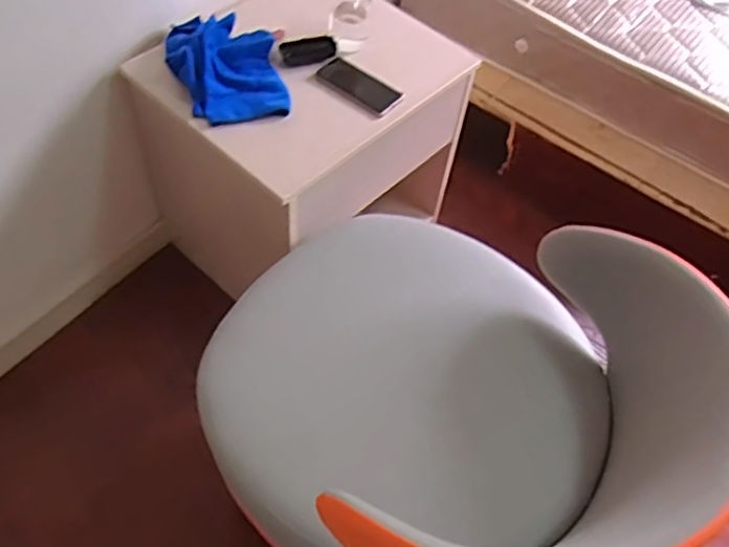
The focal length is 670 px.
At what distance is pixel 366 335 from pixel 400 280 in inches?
4.65

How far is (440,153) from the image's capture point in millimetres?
1537

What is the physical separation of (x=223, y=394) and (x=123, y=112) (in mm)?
690

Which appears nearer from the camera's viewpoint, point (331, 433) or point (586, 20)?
point (331, 433)

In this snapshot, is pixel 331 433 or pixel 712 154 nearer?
pixel 331 433

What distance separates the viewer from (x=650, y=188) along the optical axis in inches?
64.17

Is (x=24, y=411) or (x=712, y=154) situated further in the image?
(x=712, y=154)

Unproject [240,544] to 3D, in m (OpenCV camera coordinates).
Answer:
(-0.239, 0.522, 1.292)

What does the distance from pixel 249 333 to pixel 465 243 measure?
410 mm

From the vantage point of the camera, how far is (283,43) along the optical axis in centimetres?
128.1

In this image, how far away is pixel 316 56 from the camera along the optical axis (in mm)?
1293

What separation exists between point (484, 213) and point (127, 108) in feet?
3.229

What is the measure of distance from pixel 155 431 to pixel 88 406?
15.6 cm

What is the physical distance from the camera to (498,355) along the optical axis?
107.7 centimetres

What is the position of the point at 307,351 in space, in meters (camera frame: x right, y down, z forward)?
(-0.091, 0.124, 1.064)

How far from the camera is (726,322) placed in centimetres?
83.4

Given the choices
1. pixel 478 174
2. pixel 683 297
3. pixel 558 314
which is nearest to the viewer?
pixel 683 297

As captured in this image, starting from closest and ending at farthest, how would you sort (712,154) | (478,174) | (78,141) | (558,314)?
1. (558,314)
2. (78,141)
3. (712,154)
4. (478,174)

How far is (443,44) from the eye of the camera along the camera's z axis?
1.384m

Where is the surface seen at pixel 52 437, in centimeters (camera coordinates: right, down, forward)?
(-68.0, 35.8, 146.4)

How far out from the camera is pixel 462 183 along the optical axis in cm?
186.1

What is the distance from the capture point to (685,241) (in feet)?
5.305

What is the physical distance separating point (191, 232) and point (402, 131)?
532 millimetres
